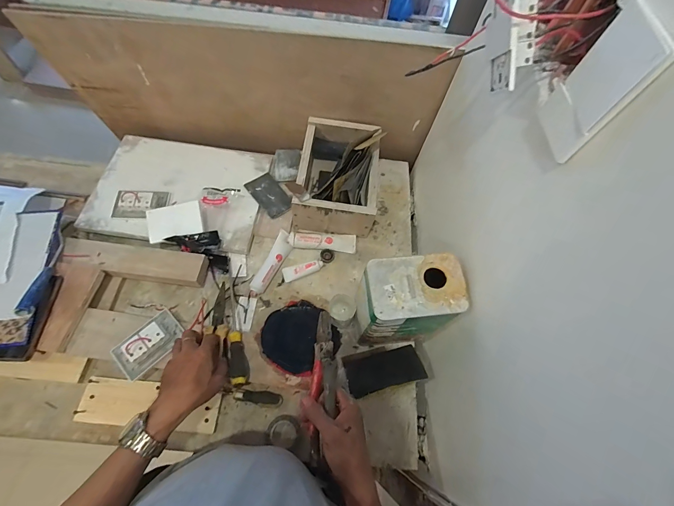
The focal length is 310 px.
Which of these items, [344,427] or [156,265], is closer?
[344,427]

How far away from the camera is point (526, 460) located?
392mm

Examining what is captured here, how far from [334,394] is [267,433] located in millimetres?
212

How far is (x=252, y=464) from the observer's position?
0.409 meters

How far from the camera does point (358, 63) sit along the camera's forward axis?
0.692m

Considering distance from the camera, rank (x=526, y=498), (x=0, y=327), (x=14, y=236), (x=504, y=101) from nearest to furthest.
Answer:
(x=526, y=498) → (x=504, y=101) → (x=0, y=327) → (x=14, y=236)

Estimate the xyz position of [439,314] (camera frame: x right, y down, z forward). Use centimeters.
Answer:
(16.5, 9.9, 50.3)

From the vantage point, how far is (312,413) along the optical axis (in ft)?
1.523

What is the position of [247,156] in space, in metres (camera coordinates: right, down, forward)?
(-0.252, -0.272, 0.880)

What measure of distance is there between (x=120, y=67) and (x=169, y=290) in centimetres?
54.9

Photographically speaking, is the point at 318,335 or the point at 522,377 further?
the point at 318,335

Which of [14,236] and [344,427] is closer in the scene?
[344,427]

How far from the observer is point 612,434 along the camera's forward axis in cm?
32.1

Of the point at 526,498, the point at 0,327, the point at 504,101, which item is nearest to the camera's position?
the point at 526,498

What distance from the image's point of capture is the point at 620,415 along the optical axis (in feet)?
1.057

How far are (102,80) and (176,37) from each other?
0.235m

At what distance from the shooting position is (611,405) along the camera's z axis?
0.335 metres

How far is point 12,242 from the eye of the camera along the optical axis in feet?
2.119

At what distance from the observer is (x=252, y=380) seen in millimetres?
608

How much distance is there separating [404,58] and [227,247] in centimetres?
58.3

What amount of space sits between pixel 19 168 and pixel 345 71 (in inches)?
35.73

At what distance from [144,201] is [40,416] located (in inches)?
18.54

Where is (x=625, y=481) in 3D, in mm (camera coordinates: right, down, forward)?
(276, 219, 299)
